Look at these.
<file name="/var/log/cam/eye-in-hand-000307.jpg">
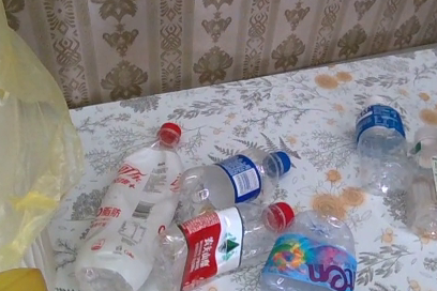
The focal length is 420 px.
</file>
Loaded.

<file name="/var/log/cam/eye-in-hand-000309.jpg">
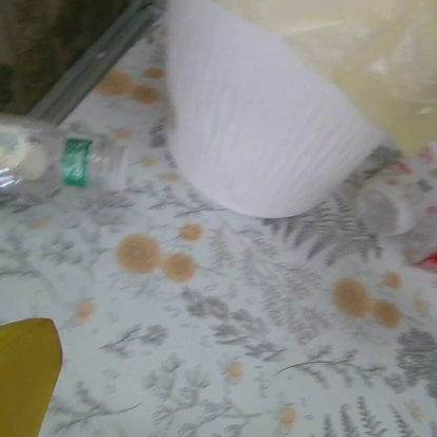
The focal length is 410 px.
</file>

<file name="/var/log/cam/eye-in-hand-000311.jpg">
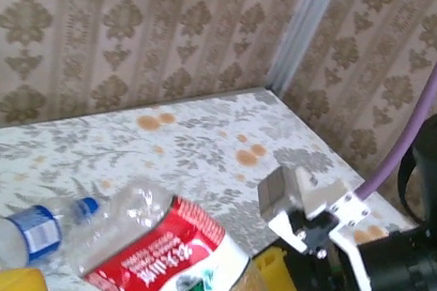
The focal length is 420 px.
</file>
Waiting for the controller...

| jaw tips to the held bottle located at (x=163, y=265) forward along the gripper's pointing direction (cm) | 11.1 |
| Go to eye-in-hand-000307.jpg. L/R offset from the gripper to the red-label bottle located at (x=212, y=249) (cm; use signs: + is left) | +3.6 |
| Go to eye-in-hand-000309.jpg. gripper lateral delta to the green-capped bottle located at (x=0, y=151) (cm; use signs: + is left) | +18.4 |
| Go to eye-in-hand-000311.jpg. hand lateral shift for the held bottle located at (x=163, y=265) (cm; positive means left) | +5.0 |
